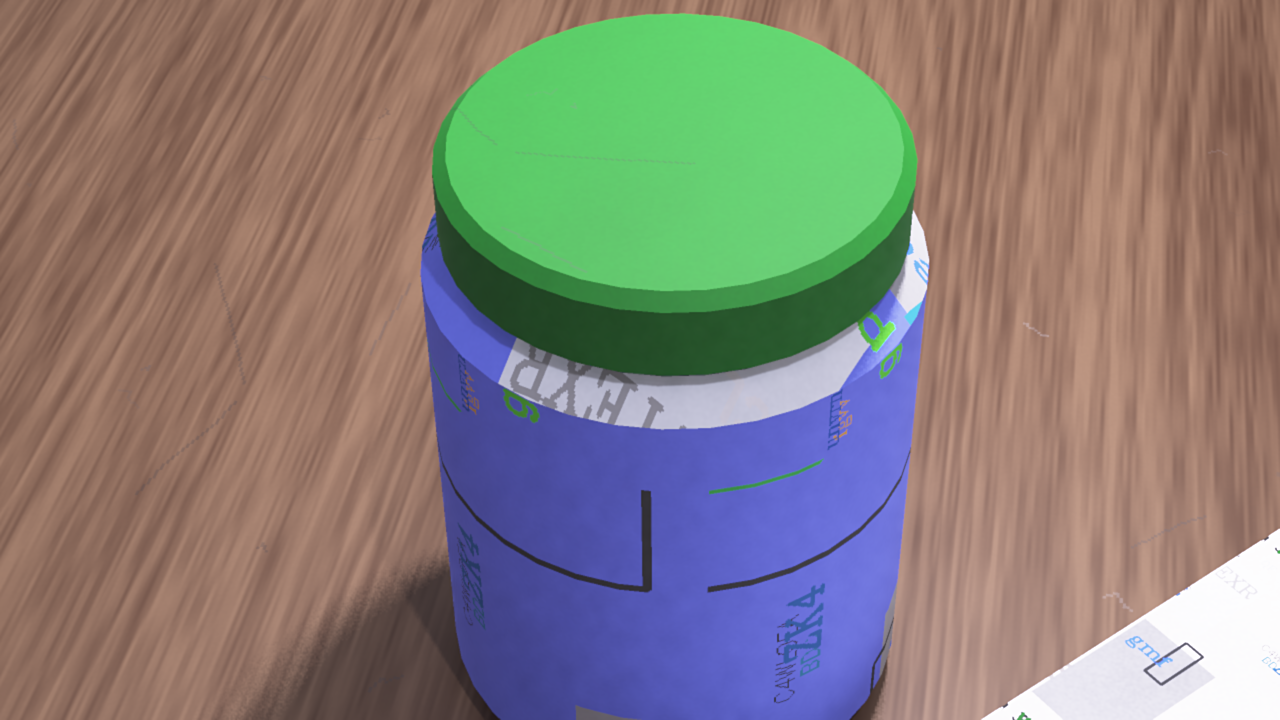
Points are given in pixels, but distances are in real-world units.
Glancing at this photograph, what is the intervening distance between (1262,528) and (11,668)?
8.60 inches

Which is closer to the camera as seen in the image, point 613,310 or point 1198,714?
point 613,310

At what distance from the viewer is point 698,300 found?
0.946ft

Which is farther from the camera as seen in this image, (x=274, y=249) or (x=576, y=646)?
(x=274, y=249)

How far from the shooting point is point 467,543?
34.0cm

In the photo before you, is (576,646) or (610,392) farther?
(576,646)

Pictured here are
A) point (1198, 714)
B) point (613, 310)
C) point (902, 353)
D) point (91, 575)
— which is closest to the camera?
point (613, 310)

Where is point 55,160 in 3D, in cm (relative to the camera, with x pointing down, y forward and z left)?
(-4.3, 48.1, 12.6)

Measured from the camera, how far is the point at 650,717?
34.0 centimetres

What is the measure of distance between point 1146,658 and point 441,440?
0.396 feet

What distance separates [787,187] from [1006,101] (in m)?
0.20

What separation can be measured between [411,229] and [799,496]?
0.17 meters

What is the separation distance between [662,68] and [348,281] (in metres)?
0.14

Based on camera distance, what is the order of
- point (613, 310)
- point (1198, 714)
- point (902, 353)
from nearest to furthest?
point (613, 310)
point (902, 353)
point (1198, 714)

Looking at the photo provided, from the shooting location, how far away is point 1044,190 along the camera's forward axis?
18.51 inches

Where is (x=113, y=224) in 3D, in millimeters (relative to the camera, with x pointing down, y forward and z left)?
(-28, 465, 109)

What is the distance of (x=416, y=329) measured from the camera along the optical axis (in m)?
0.44

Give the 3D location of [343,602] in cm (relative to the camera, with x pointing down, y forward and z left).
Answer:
(4.2, 38.8, 5.1)

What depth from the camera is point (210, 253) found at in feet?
1.50

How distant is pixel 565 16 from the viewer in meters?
0.52

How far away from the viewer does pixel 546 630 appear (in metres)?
0.33

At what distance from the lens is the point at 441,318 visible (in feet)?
1.03
